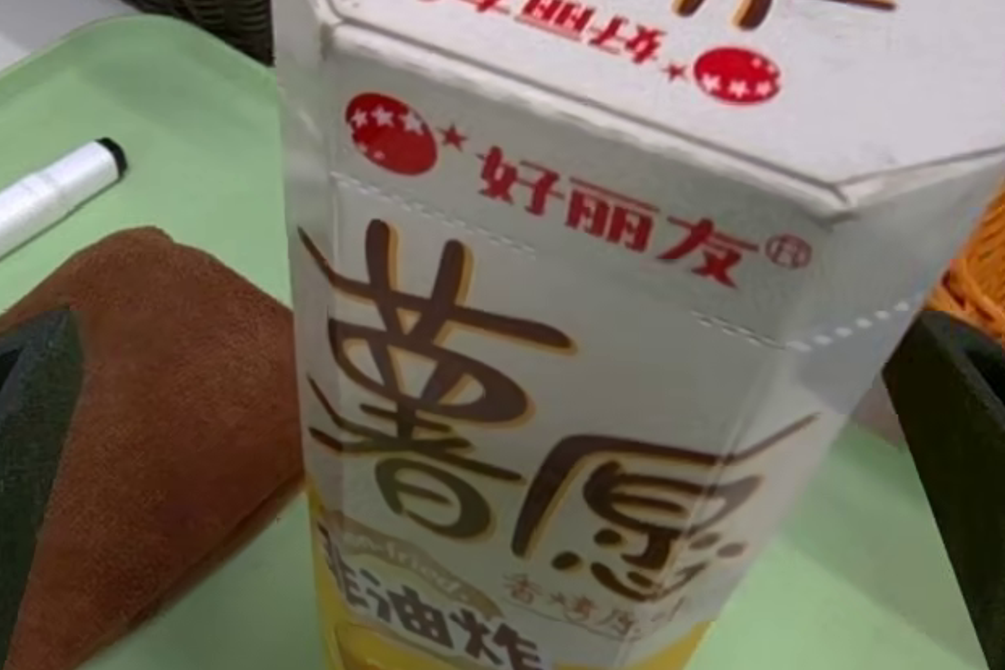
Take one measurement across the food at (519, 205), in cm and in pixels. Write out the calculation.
Real size: about 5.9 cm
Endpoints: (275, 47), (845, 417)
Size in pixels = sqrt((845 - 275)^2 + (417 - 47)^2) = 680 px
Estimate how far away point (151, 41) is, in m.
0.41
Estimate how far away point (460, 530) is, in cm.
12.4
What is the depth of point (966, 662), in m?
0.27
